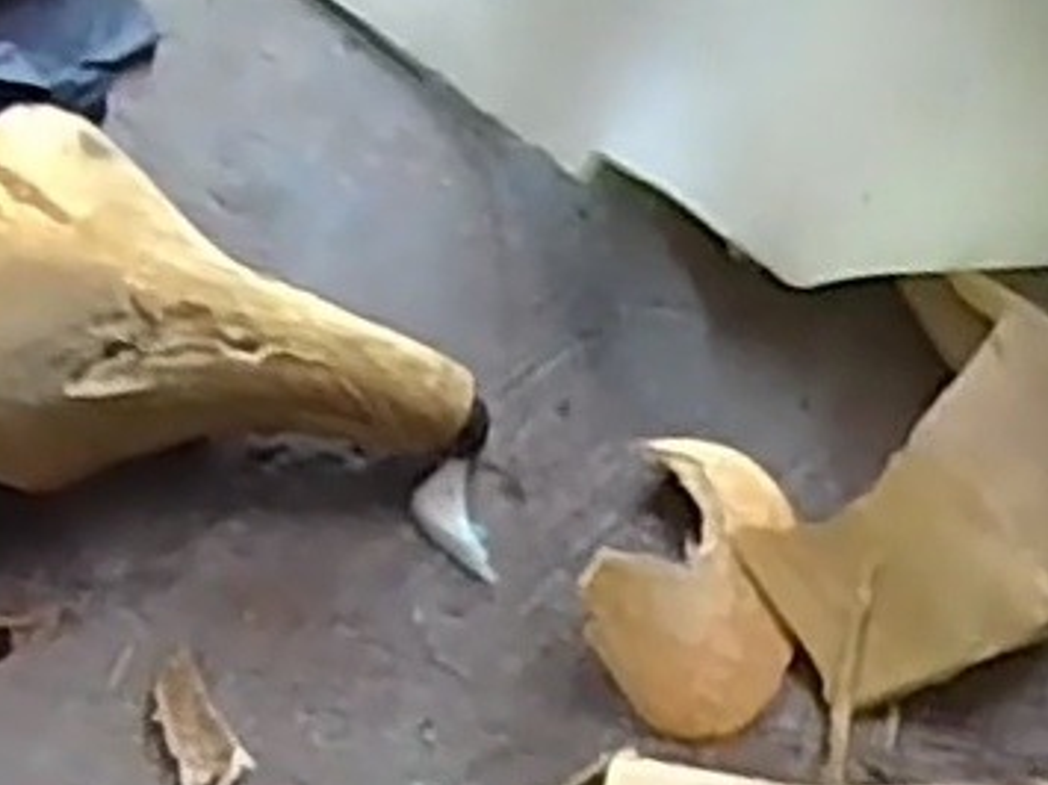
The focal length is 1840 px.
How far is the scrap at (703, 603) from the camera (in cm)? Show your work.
Endpoints: (687, 437), (687, 740)
Real size ≈ 12.0 cm
Apparent size = 740 - 437 = 303 px
Distance = focal length × real size / apparent size = 1840 × 12.0 / 303 = 72.9 cm
